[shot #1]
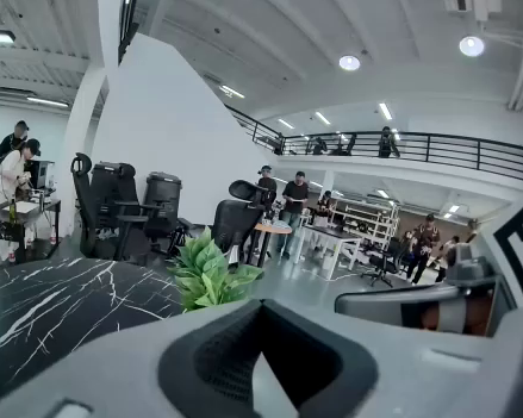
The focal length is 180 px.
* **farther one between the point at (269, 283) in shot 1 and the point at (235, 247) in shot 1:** the point at (269, 283) in shot 1
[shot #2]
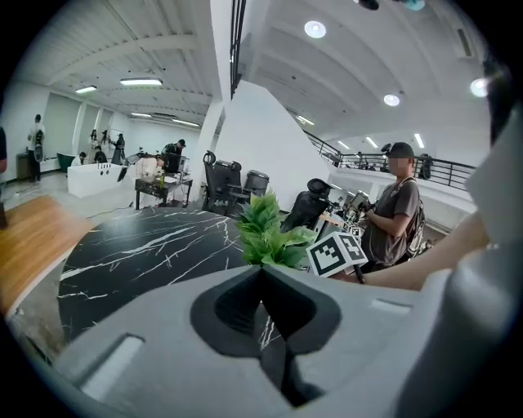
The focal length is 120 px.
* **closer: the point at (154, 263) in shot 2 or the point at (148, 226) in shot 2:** the point at (154, 263) in shot 2
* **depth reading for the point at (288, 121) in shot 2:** 3.3m
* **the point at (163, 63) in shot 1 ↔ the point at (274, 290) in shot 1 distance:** 4.4m
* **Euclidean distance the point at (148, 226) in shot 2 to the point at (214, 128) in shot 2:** 2.7m
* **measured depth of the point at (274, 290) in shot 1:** 2.1m
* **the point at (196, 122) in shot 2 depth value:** 3.9m
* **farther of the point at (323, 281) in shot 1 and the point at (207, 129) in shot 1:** the point at (207, 129) in shot 1
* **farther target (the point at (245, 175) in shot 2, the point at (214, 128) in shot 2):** the point at (245, 175) in shot 2
